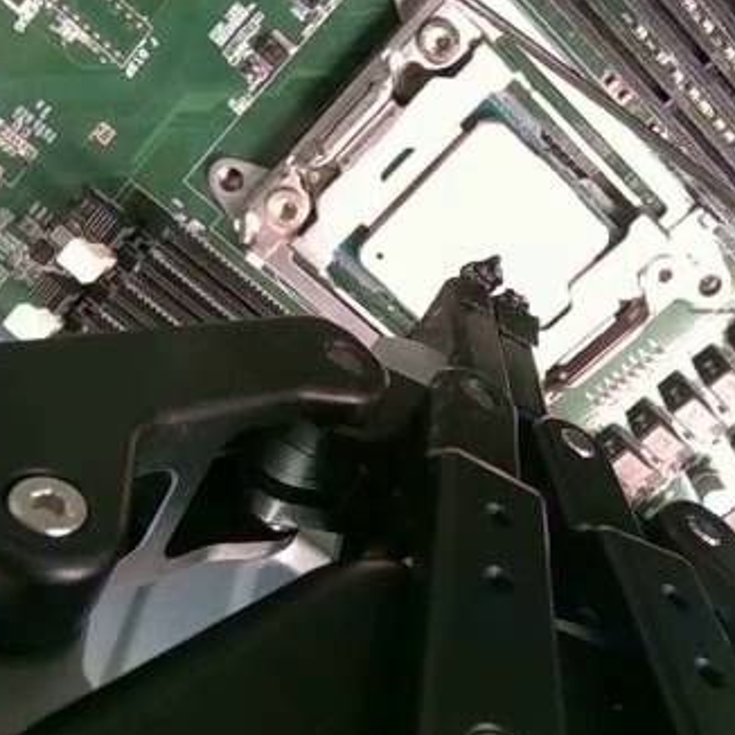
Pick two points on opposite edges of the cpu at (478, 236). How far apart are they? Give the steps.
Physical span ≈ 4.1 cm
Endpoints: (422, 181), (556, 312)
Apparent span = √((556 − 422)² + (312 − 181)²) = 187 px
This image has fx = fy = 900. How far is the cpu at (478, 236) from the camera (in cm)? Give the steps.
Depth = focal length × physical span ÷ apparent span = 900 × 4.1 ÷ 187 = 19.7 cm
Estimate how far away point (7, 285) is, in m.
0.204
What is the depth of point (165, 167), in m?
0.191
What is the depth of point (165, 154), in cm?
18.9
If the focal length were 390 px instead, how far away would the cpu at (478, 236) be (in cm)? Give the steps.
Depth = focal length × physical span ÷ apparent span = 390 × 4.1 ÷ 187 = 8.6 cm
